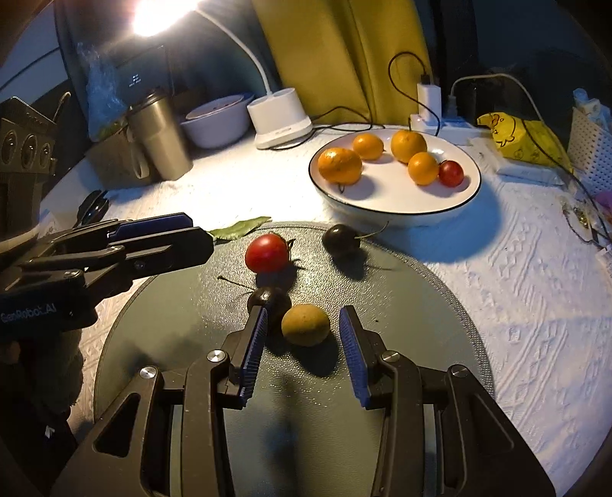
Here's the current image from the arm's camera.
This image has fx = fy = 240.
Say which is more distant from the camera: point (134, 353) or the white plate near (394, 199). The white plate near (394, 199)
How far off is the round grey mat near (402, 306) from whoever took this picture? Around 140 millimetres
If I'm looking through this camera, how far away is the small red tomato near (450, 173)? Around 189 millimetres
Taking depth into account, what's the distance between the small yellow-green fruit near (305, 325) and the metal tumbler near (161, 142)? Around 369 millimetres
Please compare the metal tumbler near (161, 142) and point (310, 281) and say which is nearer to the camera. Point (310, 281)
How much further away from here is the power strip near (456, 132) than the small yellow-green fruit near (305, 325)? Around 134 millimetres
